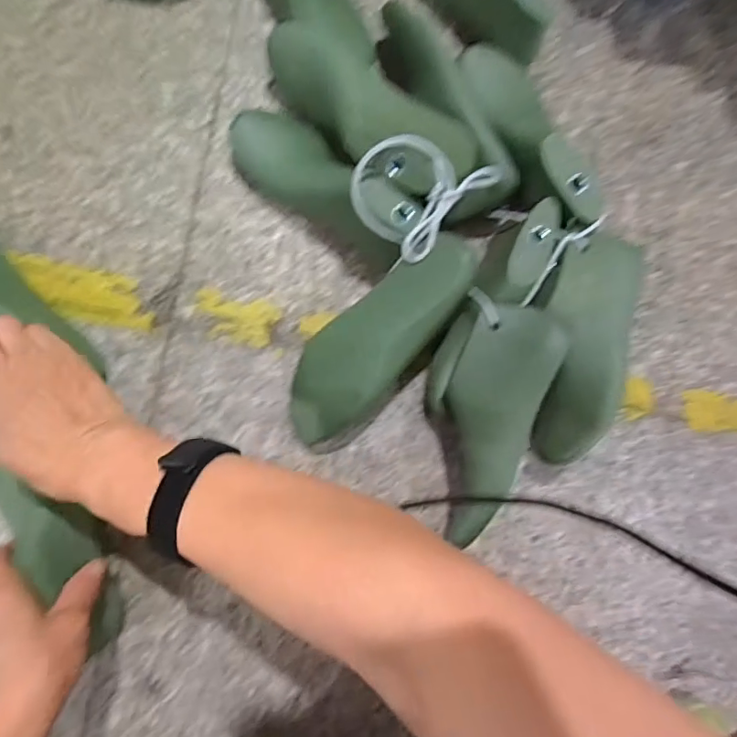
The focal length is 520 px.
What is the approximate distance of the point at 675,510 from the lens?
0.500 m

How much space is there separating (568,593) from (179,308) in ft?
1.410

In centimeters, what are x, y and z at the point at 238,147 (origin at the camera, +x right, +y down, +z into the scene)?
(-11.3, -19.1, 45.0)

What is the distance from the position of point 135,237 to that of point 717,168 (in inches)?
22.54

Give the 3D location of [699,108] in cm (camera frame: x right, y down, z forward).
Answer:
(34.4, -27.1, 54.6)

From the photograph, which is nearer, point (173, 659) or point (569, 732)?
point (569, 732)

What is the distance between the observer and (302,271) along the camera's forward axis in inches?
18.35

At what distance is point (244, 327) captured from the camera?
454 millimetres

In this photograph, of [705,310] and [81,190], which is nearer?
[81,190]

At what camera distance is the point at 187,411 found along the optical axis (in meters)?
0.437

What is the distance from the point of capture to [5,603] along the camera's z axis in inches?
12.21

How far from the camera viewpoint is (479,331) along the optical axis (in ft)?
1.360

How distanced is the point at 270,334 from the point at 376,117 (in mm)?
197

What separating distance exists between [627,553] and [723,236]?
13.02 inches

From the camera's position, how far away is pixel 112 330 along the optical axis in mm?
437

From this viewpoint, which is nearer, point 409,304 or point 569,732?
point 569,732

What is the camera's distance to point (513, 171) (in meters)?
0.442

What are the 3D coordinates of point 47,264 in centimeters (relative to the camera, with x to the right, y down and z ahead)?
(-26.7, -8.6, 43.2)

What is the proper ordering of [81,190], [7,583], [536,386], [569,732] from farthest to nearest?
[81,190] → [536,386] → [7,583] → [569,732]

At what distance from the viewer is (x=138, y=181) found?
1.491 ft

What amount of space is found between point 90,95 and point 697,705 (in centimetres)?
77.6

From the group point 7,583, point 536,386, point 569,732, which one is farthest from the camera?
point 536,386

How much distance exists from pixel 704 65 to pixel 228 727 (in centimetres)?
77.4
